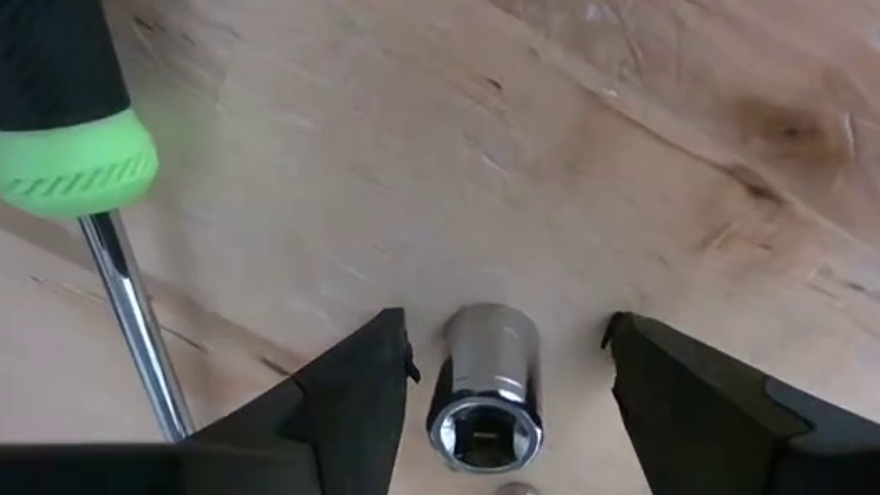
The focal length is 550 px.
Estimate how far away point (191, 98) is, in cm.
9.6
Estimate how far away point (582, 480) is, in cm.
12.6
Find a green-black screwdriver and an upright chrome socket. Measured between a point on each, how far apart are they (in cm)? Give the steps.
Green-black screwdriver: at (37, 67), depth ~ 7.4 cm
Upright chrome socket: at (485, 390), depth ~ 9.4 cm
Offset across the image ~ 8.0 cm
Depth offset = 9.4 - 7.4 = 2.0 cm
Distance = sqrt(offset across the image**2 + depth offset**2) = sqrt(8.0**2 + 2.0**2) = 8.2 cm
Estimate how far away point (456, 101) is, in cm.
9.2
